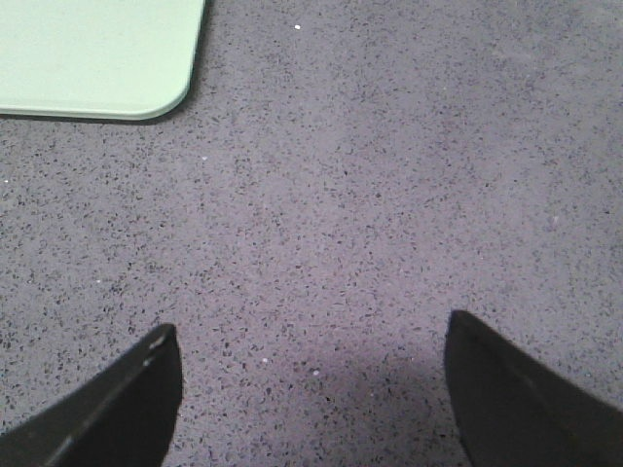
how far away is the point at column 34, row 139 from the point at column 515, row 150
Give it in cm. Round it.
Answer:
They're about 32 cm apart.
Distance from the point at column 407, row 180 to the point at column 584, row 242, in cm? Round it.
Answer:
Somewhere around 11 cm.
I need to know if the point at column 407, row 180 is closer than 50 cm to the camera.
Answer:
Yes.
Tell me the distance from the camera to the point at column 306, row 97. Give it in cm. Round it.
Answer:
Looks like 34 cm.
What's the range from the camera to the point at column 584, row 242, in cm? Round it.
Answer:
About 29 cm from the camera.
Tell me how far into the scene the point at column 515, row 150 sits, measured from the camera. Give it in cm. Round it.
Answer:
Roughly 33 cm.
